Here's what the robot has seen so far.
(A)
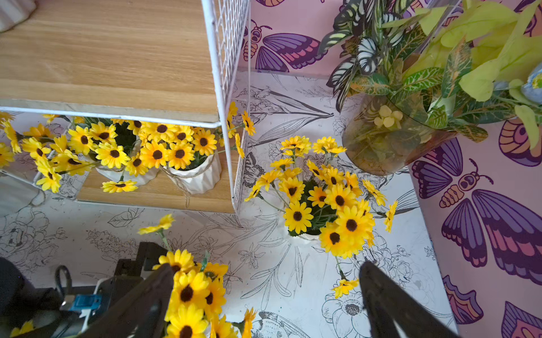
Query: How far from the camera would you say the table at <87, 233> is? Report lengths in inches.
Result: 13.1 inches
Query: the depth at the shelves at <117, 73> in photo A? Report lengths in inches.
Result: 6.0 inches
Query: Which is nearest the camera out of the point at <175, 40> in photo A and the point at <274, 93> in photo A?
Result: the point at <175, 40> in photo A
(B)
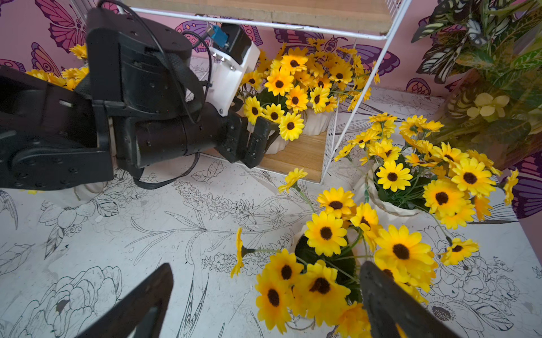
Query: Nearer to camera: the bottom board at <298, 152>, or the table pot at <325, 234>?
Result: the table pot
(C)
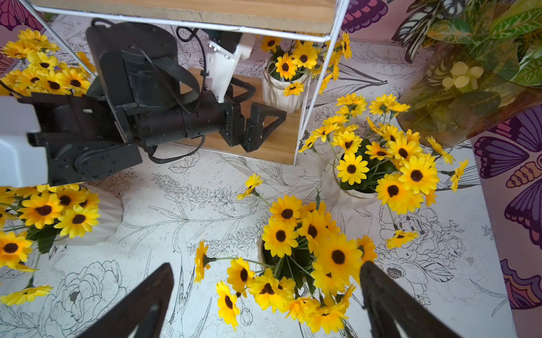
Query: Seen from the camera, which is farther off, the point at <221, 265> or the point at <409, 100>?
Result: the point at <409, 100>
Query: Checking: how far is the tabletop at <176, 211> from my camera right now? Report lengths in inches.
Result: 14.0 inches
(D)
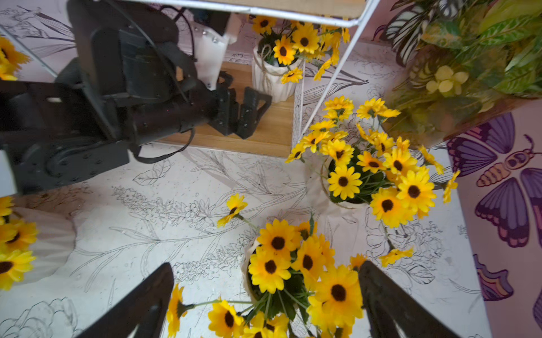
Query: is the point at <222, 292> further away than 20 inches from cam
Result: no
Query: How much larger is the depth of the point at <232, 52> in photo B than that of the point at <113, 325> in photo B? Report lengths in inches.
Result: 6.0 inches
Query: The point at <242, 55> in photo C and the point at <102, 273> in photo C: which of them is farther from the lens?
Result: the point at <102, 273> in photo C
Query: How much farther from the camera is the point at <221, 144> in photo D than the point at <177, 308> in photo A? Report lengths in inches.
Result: 7.7 inches
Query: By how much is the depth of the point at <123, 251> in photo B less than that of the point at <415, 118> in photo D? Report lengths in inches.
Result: 2.3 inches
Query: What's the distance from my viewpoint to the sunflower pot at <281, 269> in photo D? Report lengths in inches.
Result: 7.1 inches
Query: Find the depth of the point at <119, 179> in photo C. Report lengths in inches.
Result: 15.0 inches
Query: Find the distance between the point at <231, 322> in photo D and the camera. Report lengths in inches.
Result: 6.5 inches
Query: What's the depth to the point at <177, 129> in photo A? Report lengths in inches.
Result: 9.4 inches
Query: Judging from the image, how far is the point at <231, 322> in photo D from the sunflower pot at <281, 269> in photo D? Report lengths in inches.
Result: 2.3 inches
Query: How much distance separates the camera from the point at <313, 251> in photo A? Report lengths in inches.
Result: 13.5 inches
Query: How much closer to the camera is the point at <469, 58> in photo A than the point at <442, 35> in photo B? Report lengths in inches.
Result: 4.4 inches
